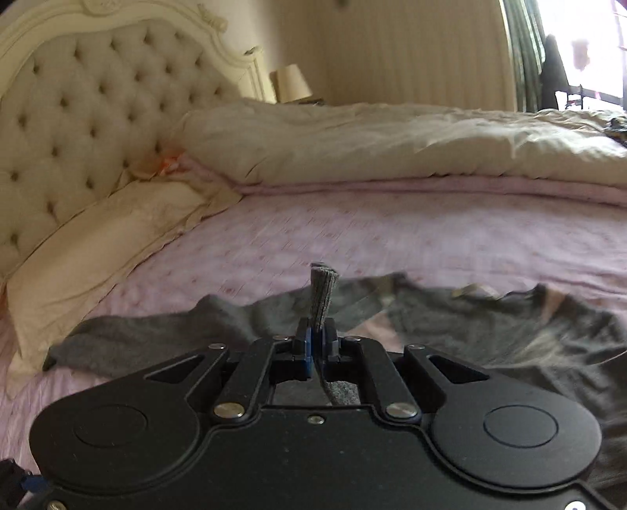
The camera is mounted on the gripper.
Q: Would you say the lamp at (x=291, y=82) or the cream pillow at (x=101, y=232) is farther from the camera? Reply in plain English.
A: The lamp lies farther out.
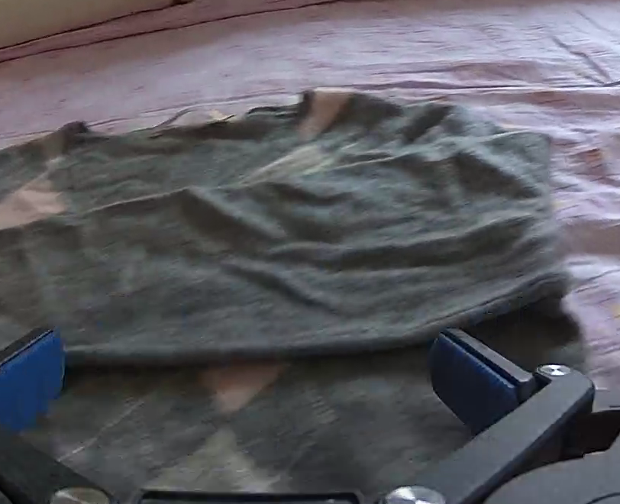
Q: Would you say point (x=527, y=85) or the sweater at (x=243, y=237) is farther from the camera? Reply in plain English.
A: Point (x=527, y=85) lies farther out.
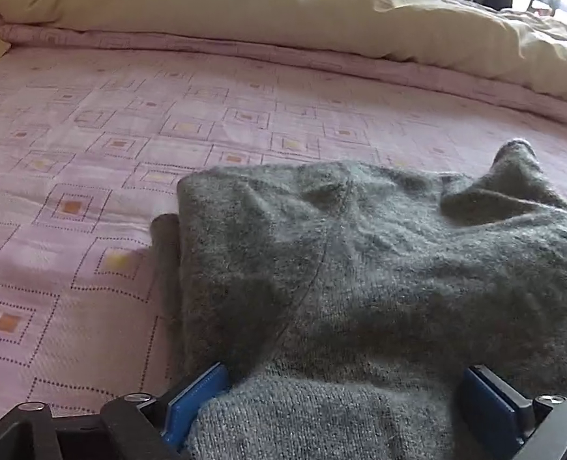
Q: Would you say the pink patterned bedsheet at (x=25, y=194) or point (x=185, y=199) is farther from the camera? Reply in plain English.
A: The pink patterned bedsheet at (x=25, y=194) lies farther out.
